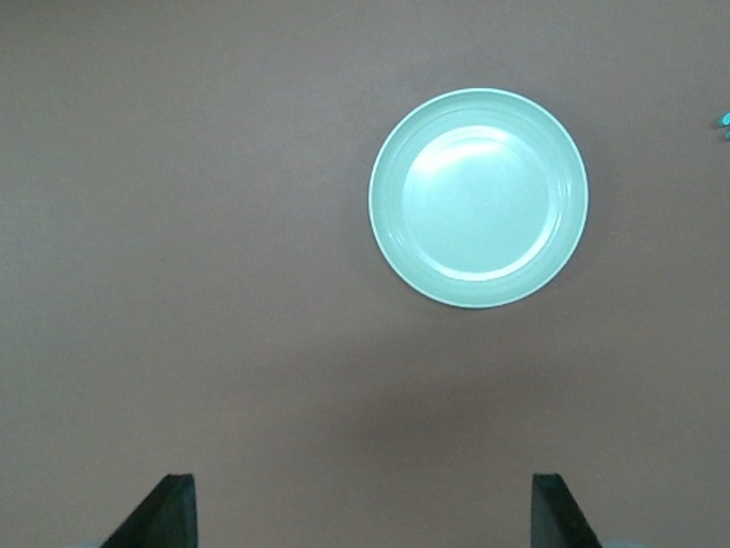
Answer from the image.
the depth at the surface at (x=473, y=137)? 52.0 centimeters
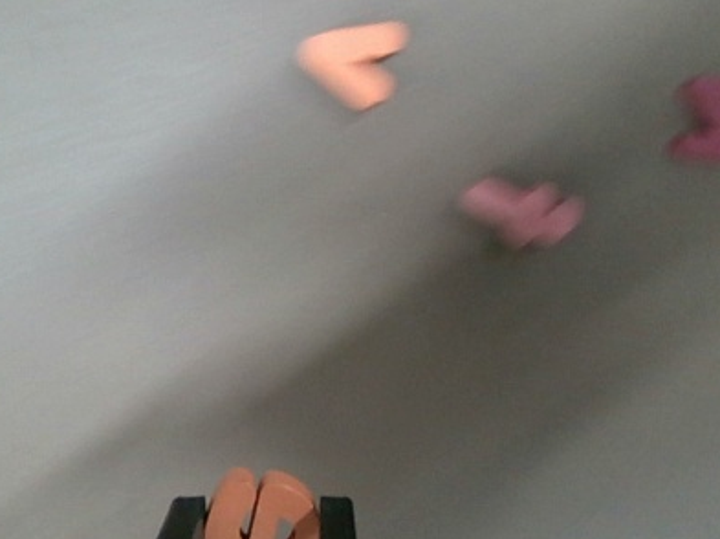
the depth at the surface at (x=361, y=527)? 23.2 centimeters
